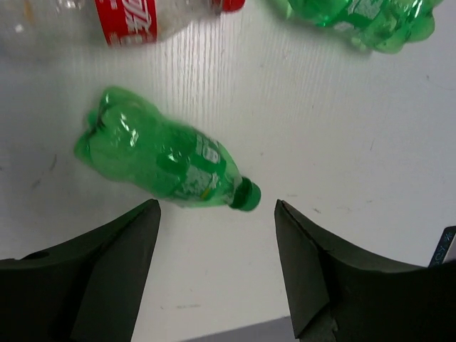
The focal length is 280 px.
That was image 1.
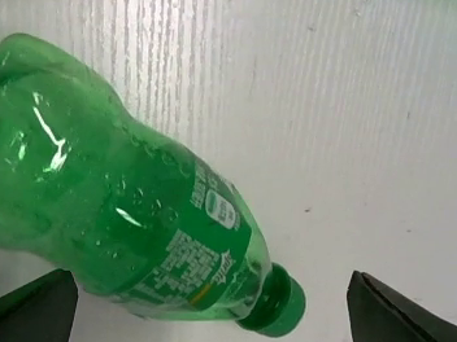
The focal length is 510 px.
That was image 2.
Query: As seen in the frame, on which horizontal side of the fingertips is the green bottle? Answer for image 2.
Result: left
